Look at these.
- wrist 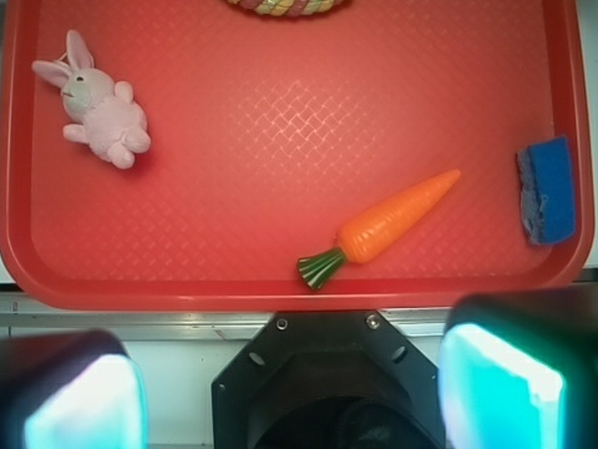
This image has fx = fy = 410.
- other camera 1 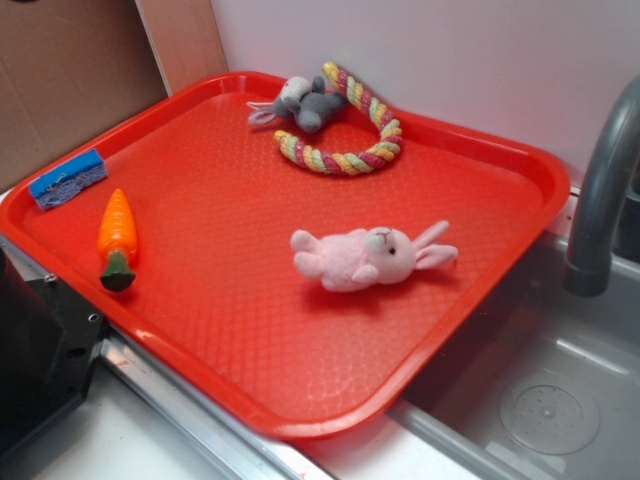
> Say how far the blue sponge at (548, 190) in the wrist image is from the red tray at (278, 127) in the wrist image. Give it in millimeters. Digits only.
183
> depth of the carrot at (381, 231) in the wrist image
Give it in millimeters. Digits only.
263
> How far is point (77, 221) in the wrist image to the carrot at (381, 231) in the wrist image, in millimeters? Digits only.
201
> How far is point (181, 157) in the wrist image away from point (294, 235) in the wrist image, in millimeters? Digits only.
92
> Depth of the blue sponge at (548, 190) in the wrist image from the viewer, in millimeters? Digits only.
262
